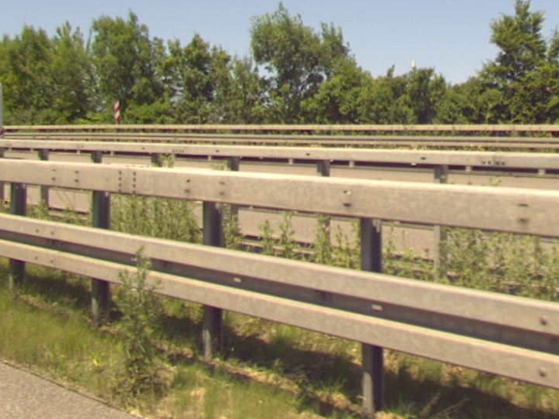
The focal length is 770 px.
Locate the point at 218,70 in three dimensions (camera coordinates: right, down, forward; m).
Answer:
(-3.21, -7.15, 40.95)

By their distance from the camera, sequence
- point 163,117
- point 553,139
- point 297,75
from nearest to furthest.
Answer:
point 553,139 → point 297,75 → point 163,117

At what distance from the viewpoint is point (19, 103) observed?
2767cm

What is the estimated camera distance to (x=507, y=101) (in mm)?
26593

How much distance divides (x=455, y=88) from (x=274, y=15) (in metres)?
10.0

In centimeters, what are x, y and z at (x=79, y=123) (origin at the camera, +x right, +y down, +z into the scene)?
(-1165, -502, 4663)

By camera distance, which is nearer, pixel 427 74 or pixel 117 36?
pixel 427 74

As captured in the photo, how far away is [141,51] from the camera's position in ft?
145

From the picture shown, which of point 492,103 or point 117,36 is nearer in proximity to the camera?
point 492,103

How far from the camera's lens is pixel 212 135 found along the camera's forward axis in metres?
40.2

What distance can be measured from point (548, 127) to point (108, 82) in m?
28.6

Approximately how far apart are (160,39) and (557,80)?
25413mm

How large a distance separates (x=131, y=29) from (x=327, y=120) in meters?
16.0

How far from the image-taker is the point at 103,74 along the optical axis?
152ft

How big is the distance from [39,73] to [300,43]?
20.7 m

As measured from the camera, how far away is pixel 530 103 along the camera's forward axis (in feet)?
86.6

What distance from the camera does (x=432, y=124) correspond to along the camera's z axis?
29.3 metres

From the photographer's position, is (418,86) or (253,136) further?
(253,136)

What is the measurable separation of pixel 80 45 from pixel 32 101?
2238cm

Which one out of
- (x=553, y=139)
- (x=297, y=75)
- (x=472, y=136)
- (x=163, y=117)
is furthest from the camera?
(x=163, y=117)

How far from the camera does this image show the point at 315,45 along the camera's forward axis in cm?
3450

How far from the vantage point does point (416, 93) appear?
2994 centimetres

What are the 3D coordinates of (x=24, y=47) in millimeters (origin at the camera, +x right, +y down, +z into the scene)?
(-15714, -9854, 49072)
